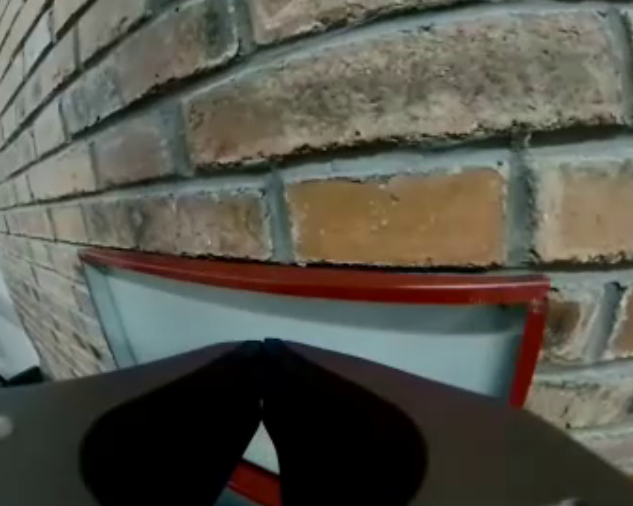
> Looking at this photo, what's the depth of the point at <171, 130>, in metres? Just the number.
0.162
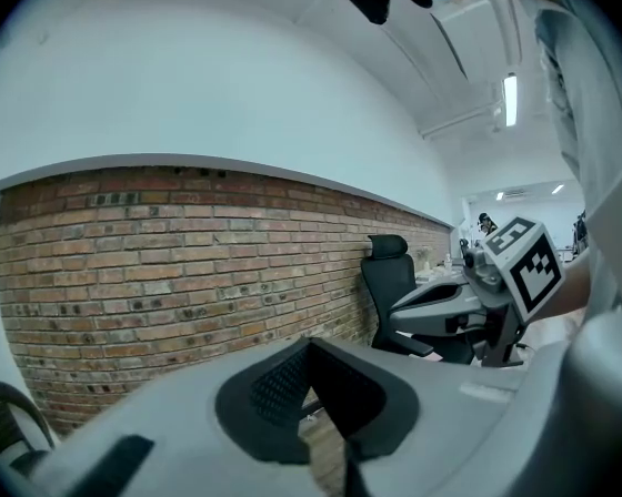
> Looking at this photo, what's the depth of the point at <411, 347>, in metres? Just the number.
0.620
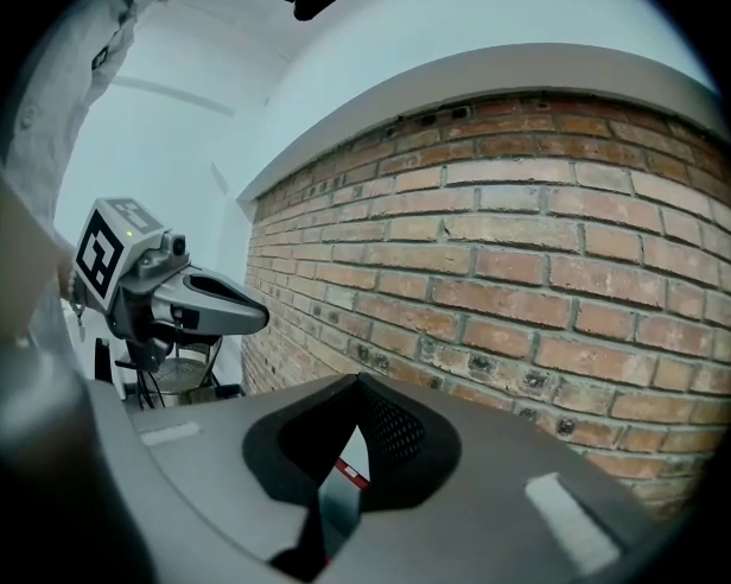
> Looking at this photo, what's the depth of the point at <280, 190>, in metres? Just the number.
0.803
